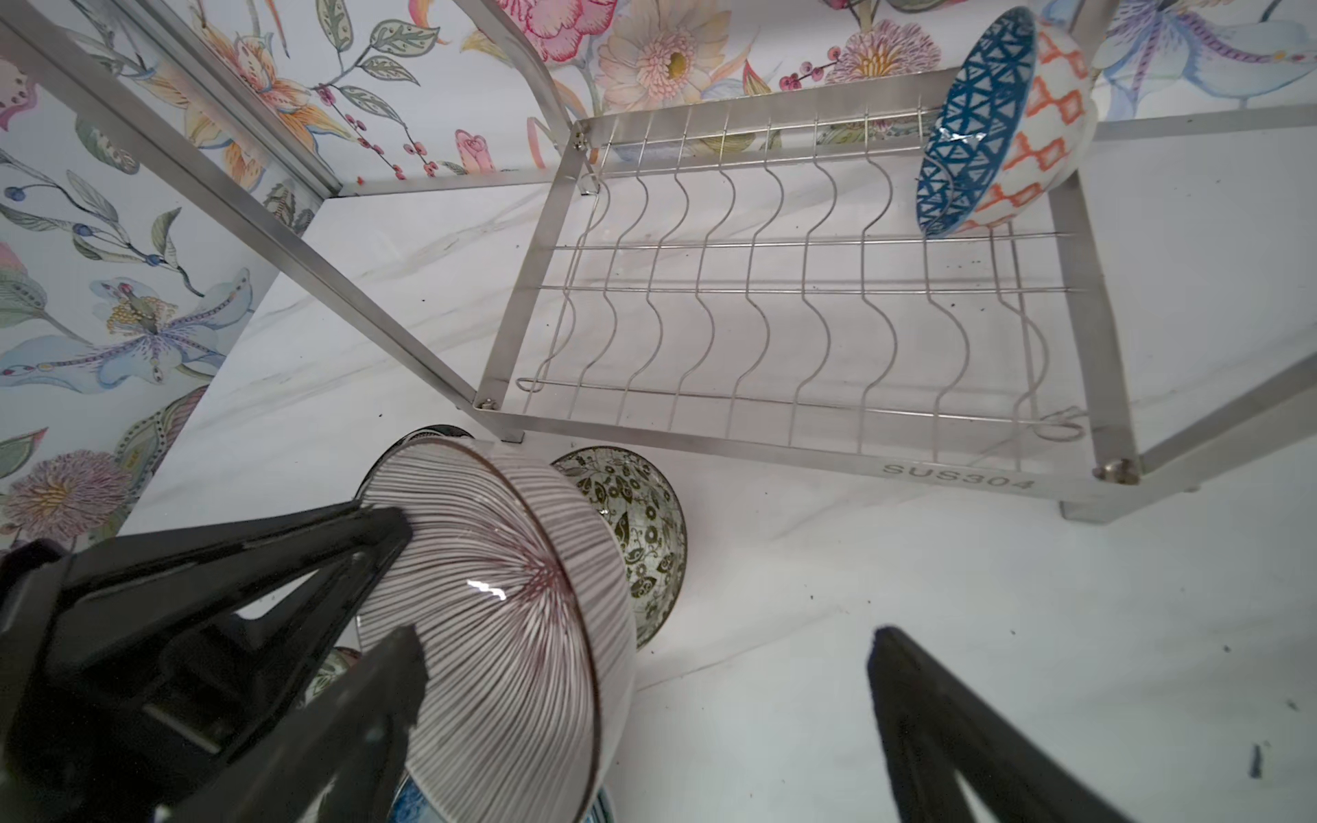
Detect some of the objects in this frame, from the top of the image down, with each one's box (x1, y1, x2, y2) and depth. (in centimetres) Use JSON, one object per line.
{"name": "blue bowl", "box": [916, 6, 1036, 239], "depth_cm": 31.8}
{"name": "green patterned bowl", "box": [553, 446, 687, 649], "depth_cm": 31.0}

